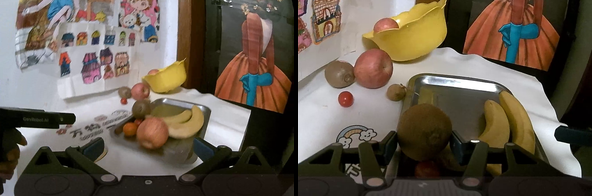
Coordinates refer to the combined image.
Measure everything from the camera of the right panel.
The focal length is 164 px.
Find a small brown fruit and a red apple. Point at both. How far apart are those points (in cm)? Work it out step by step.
Small brown fruit: pixel (395, 91), depth ≈ 25.6 cm
Red apple: pixel (373, 68), depth ≈ 25.6 cm
Offset across the image ≈ 5.4 cm
Depth offset = 25.6 − 25.6 = 0.0 cm
Total distance = √(offset across the image² + depth offset²) = √(5.4² + 0.0²) = 5.4 cm
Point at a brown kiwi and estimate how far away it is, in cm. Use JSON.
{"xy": [425, 131], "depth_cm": 13.2}
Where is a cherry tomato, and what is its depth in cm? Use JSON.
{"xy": [345, 98], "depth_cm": 22.9}
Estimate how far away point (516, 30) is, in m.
0.69
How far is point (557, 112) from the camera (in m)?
0.83
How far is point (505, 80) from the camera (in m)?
0.39
